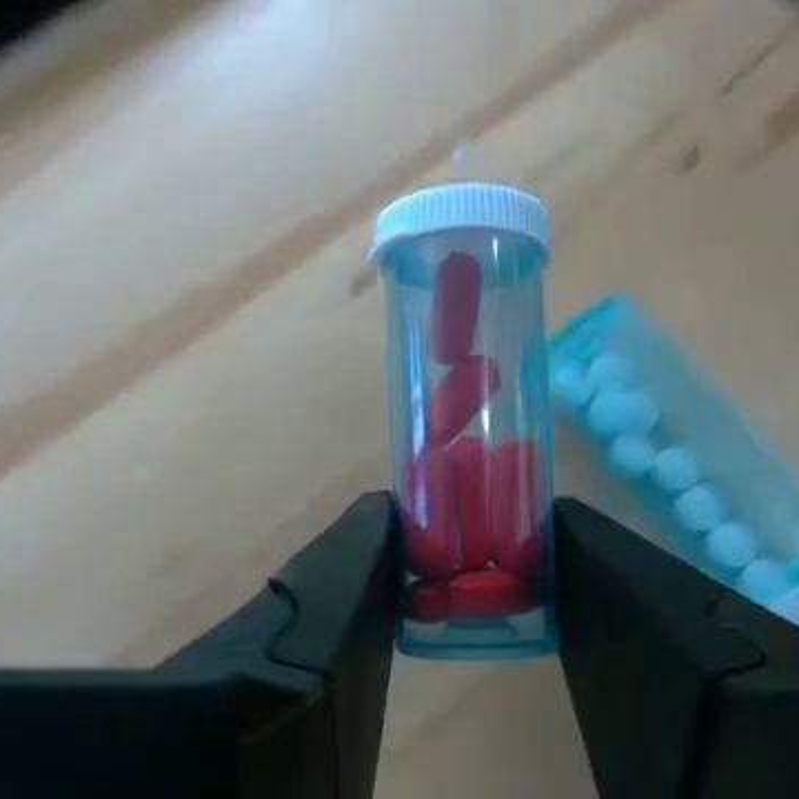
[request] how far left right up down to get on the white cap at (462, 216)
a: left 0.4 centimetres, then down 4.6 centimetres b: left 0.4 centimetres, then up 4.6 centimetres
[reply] b
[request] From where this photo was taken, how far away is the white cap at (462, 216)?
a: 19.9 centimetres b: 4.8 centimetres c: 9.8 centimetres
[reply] c
